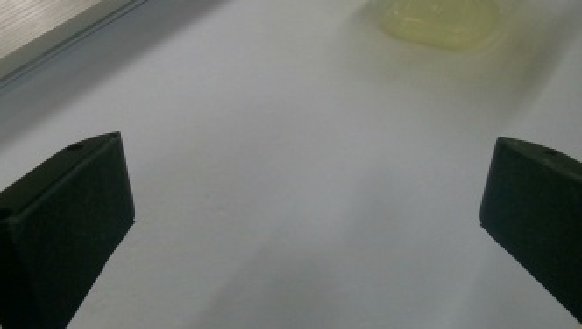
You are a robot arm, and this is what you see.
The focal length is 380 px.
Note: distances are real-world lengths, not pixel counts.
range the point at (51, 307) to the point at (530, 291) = 5.9 in.
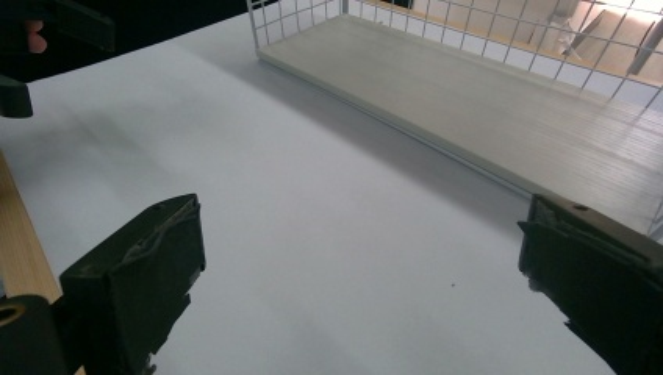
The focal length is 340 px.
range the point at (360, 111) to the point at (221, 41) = 9.8 in.
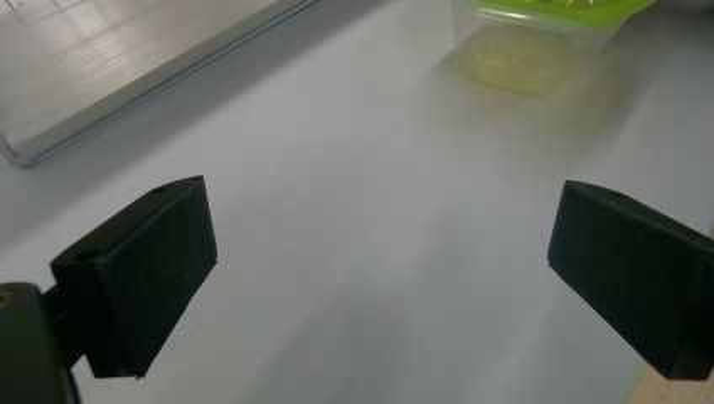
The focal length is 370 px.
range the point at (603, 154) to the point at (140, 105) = 10.2 in.
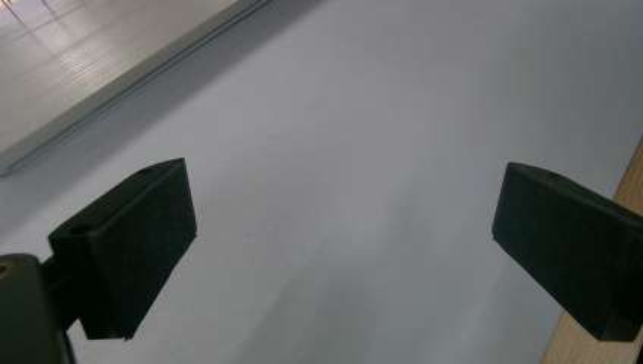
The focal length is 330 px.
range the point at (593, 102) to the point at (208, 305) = 9.3 in.
